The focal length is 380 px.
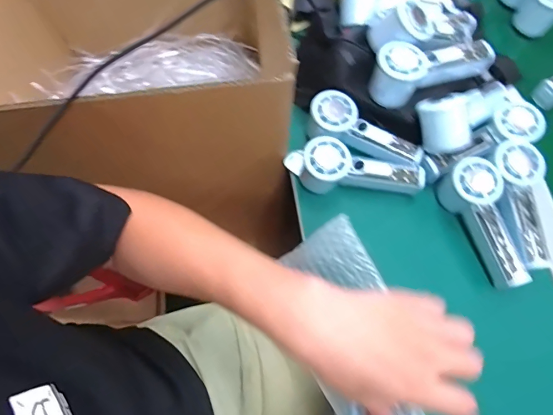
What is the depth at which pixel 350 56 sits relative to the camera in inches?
19.70

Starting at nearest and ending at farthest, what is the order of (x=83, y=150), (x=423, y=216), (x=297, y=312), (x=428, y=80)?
1. (x=297, y=312)
2. (x=83, y=150)
3. (x=428, y=80)
4. (x=423, y=216)

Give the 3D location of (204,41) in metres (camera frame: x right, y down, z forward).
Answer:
(-0.148, -0.339, 0.780)

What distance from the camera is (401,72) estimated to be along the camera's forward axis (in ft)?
1.464

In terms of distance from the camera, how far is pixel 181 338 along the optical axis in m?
0.499

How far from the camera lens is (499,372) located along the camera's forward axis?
0.562 m

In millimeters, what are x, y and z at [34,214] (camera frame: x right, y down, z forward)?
(-156, 5, 247)

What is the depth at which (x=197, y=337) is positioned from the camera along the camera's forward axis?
0.501 m

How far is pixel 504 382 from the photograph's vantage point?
0.555m

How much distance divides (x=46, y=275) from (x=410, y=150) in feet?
1.396

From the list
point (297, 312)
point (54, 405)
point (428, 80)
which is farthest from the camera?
point (428, 80)

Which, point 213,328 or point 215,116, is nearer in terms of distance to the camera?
point 215,116

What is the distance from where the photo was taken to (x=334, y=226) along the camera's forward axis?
1.379 ft

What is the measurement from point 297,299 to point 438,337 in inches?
4.40

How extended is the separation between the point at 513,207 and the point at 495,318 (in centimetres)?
21.4

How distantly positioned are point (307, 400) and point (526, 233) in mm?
328

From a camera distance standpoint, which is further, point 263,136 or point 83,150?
point 263,136

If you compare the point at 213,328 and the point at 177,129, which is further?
the point at 213,328

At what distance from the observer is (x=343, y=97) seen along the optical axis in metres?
0.499

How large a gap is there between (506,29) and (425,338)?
2.241 ft

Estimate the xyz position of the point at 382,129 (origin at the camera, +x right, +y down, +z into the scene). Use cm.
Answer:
(13.8, -10.2, 49.9)

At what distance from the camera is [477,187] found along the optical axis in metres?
0.455

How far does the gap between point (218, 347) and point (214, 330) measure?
0.98 inches
